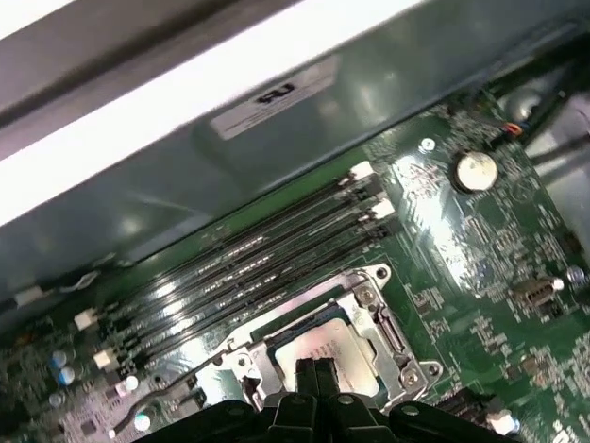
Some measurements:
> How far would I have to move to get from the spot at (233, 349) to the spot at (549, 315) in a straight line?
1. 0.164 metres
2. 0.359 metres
1. 0.164 metres
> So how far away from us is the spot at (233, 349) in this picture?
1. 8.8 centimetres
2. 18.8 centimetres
2. 18.8 centimetres
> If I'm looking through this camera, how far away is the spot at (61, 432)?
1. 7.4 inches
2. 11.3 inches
1. 7.4 inches
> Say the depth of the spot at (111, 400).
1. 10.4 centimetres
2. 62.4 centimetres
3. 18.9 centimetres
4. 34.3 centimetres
3. 18.9 centimetres
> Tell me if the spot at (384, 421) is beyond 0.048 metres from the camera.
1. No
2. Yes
2. Yes
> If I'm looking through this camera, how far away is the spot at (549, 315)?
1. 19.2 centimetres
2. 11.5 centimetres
1. 19.2 centimetres
